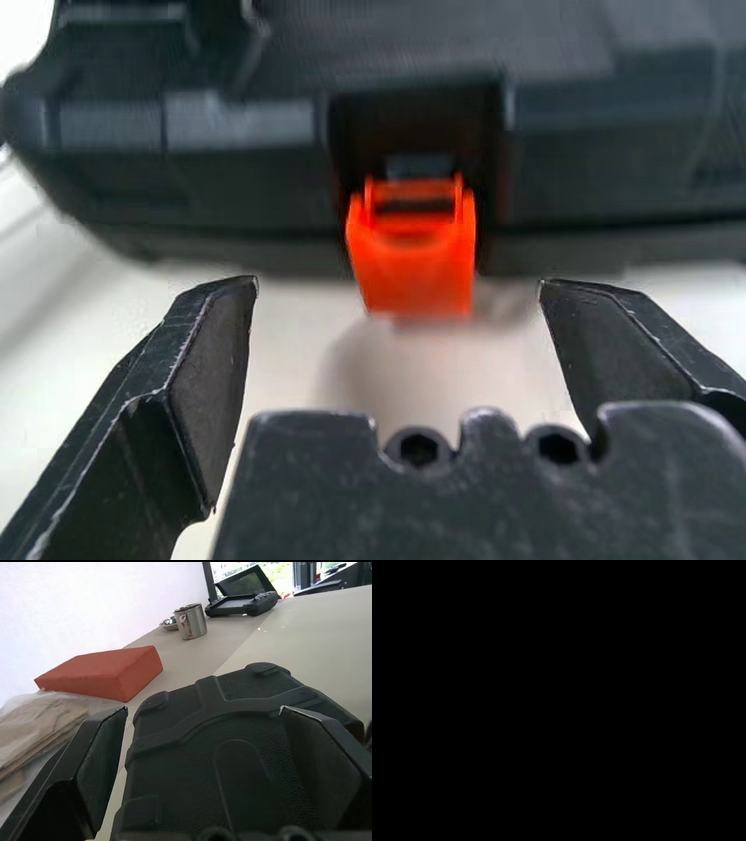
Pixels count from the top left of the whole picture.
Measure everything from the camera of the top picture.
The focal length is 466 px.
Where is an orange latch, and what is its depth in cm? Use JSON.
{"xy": [410, 246], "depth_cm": 9.5}
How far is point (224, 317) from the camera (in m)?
0.081
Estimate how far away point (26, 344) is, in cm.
14.7
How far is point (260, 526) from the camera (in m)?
0.042
